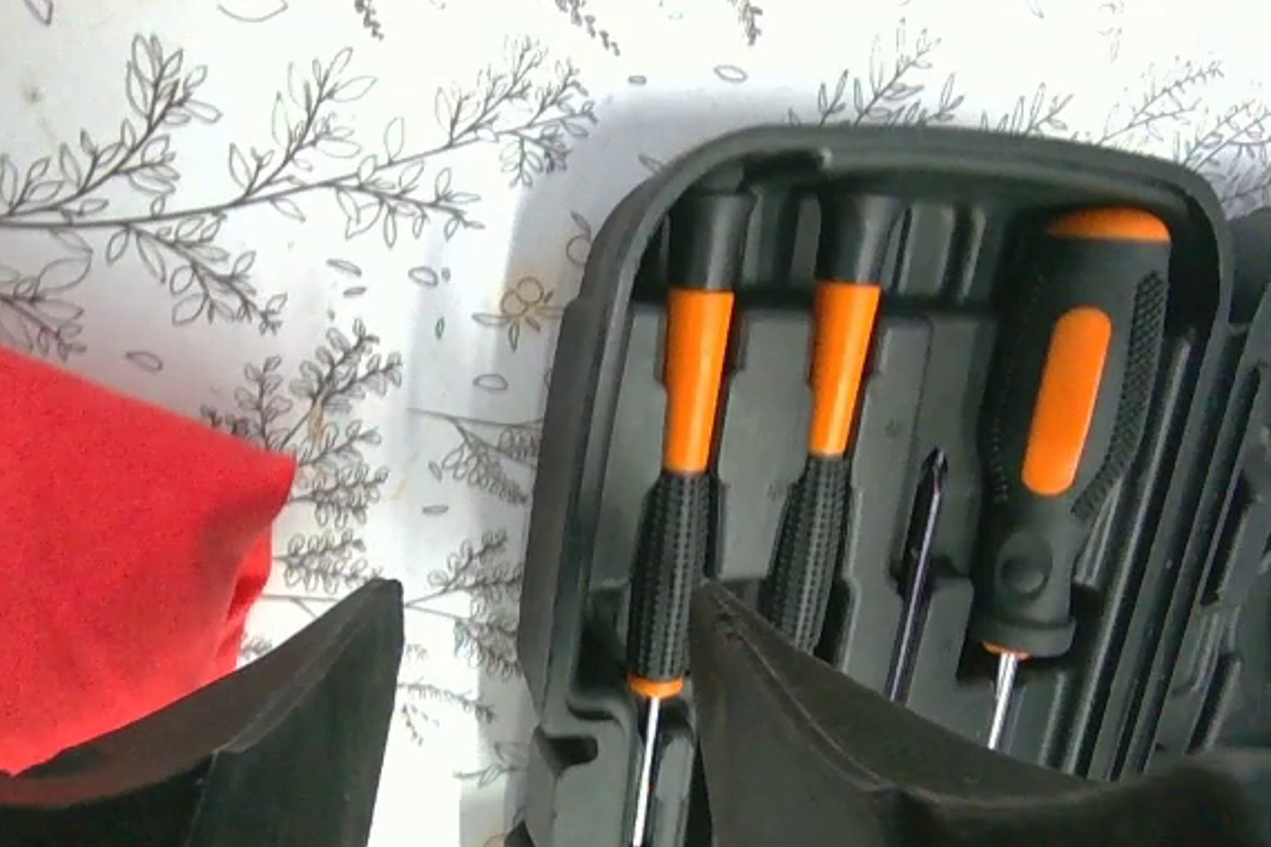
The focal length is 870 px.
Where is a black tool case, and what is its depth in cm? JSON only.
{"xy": [1160, 678], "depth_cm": 21.5}
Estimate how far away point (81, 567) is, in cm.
12.6
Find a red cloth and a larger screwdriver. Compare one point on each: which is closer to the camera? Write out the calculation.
Red cloth: at (59, 540), depth ≈ 12.5 cm
Larger screwdriver: at (1080, 339), depth ≈ 17.0 cm
Comparison: 12.5 < 17.0
Answer: red cloth
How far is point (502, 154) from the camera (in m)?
0.15
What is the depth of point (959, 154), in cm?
14.9
